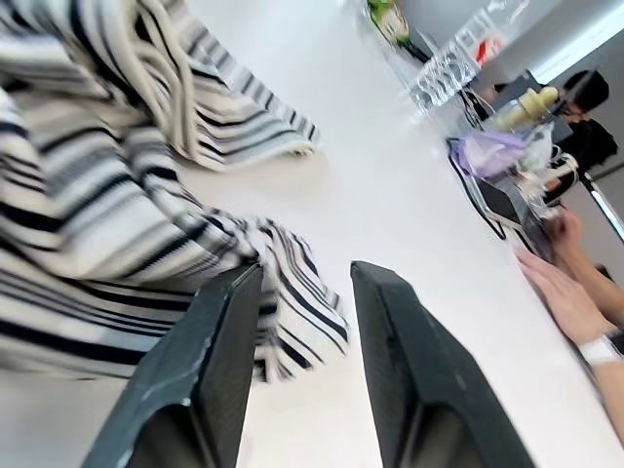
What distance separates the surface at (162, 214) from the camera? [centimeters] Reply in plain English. Its depth is about 9.1 cm.
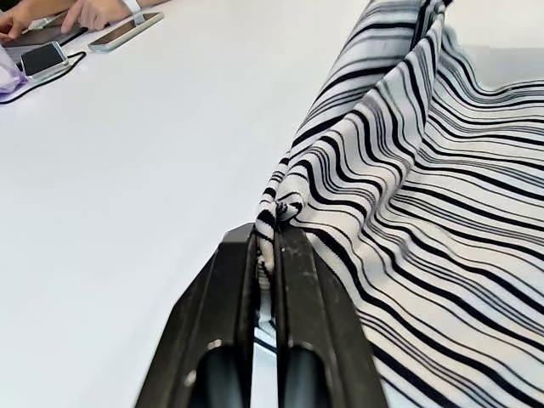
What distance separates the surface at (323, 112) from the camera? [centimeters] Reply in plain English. Its depth is about 11.5 cm.
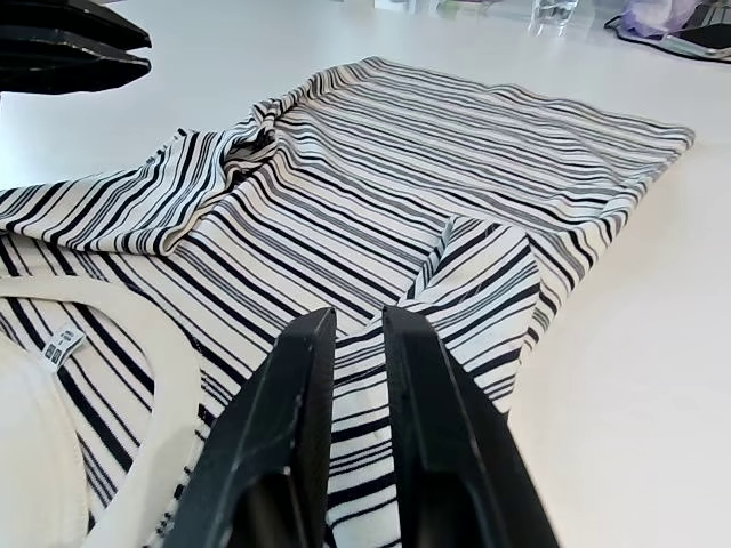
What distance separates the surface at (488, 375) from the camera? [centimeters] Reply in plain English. Its depth is about 12.8 cm.
